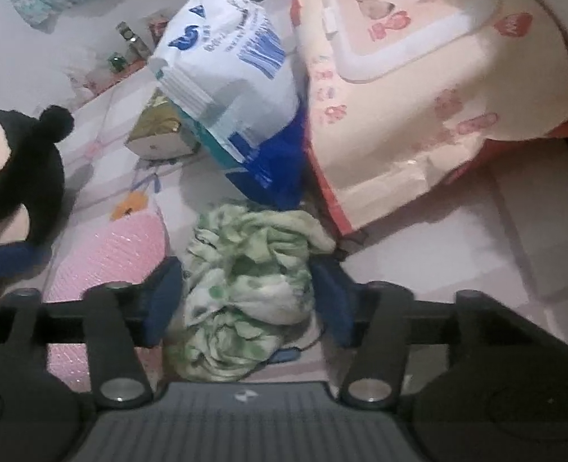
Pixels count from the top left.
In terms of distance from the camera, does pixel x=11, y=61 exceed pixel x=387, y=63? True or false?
True

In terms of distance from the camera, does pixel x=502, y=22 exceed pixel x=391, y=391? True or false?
True

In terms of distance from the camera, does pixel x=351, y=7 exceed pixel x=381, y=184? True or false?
True

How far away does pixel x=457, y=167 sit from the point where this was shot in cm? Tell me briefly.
Pixel x=457, y=167 appears at a camera distance of 13.6 cm.

